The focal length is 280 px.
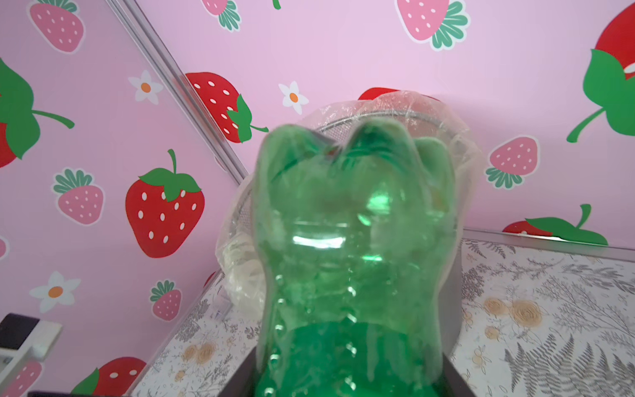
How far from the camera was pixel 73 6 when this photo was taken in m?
0.54

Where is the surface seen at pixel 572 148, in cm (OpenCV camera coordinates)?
(35.2, -6.5, 35.5)

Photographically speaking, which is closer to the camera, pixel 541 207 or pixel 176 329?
pixel 541 207

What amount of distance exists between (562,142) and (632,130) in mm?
69

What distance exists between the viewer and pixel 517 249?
0.45 metres

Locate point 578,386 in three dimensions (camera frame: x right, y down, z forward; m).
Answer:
(0.318, 0.214, 0.308)

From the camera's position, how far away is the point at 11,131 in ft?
1.62

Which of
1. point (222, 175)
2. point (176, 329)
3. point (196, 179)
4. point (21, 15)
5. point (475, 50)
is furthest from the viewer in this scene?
point (222, 175)

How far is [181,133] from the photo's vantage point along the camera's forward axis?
0.70 m

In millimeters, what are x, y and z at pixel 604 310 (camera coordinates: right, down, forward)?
(393, 144, 345)

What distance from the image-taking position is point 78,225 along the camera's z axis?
1.847ft

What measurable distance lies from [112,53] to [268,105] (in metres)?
0.30

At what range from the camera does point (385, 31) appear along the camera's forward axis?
0.39m

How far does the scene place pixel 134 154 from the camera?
62.4 centimetres

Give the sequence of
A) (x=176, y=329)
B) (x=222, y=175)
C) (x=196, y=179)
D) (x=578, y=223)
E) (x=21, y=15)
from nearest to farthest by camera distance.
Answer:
(x=578, y=223) → (x=21, y=15) → (x=176, y=329) → (x=196, y=179) → (x=222, y=175)

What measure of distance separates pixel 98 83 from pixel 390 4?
542mm

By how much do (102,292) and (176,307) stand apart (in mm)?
161

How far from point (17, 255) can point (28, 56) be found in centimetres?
29.8

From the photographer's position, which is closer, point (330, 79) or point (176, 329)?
point (330, 79)

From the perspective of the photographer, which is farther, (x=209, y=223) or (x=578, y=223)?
(x=209, y=223)

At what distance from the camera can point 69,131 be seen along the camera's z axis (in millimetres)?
546

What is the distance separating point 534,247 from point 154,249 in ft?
2.50

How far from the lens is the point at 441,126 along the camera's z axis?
0.29m
